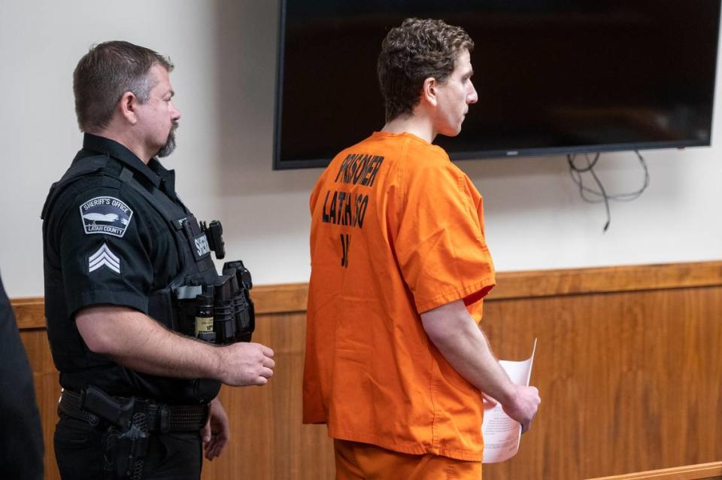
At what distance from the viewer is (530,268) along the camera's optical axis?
678 centimetres

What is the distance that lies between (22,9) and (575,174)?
2.35 meters

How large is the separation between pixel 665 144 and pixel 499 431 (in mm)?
2791

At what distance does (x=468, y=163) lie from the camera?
6570 mm

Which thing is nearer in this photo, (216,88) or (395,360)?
(395,360)

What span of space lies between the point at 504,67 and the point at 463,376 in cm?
249

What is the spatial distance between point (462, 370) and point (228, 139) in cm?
224

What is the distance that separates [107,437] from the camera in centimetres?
379

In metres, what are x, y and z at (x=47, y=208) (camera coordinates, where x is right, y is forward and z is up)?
(-0.63, 3.84, 0.06)

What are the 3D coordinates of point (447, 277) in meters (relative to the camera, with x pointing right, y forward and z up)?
(0.17, 3.68, -0.07)

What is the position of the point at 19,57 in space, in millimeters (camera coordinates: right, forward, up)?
(-964, 5367, 514)

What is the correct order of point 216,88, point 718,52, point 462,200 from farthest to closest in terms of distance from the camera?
point 718,52
point 216,88
point 462,200

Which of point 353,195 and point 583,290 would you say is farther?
point 583,290

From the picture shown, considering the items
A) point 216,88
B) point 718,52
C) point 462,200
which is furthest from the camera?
point 718,52

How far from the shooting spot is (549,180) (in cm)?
680

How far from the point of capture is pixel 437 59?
12.9 ft

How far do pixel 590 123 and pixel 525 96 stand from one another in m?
0.34

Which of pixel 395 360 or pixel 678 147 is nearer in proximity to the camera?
pixel 395 360

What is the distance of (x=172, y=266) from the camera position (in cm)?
389

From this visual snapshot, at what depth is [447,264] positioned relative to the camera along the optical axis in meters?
3.69

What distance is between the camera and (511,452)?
13.8 feet

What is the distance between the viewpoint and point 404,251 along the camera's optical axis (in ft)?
12.1

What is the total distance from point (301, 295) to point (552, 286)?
1.05 m
